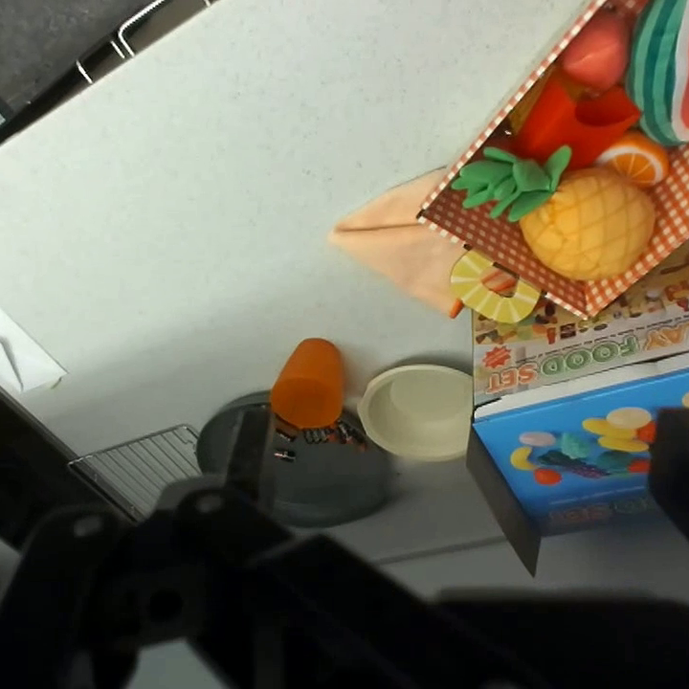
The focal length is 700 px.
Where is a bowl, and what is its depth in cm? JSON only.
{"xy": [418, 411], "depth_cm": 83.9}
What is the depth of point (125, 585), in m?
0.11
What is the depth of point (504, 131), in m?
0.58
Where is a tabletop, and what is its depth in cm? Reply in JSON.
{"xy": [185, 238], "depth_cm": 74.5}
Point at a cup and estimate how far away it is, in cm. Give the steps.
Position in the image: (310, 383)
Opposite edges: (303, 429), (315, 338)
Apparent span = √((315 − 303)² + (429 − 338)²) = 92 px
True span ≈ 10.4 cm
Distance from the camera = focal length × true span / apparent span = 700 × 10.4 / 92 = 79.1 cm
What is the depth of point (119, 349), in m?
0.87
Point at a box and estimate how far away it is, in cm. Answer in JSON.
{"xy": [664, 383], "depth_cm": 53.2}
